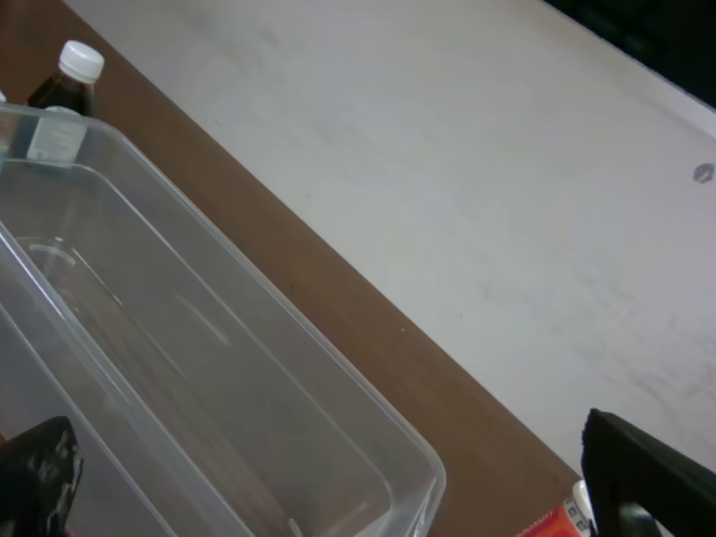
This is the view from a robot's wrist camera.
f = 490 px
Seen from the camera, pixel (x=146, y=379) lies at a depth of three hundred millimetres.
Looking through the camera, pixel (x=363, y=394) is about two hundred sixty-four millimetres away.
The camera's distance to pixel (x=622, y=223) comes out to five hundred sixty-one millimetres.
Pixel (x=603, y=309) has a depth from the camera of five hundred eighty millimetres.
Looking at pixel (x=61, y=440) and pixel (x=390, y=240), the one further back is pixel (x=390, y=240).
Measured from the camera, pixel (x=44, y=127) is two hundred eighty-four millimetres away.
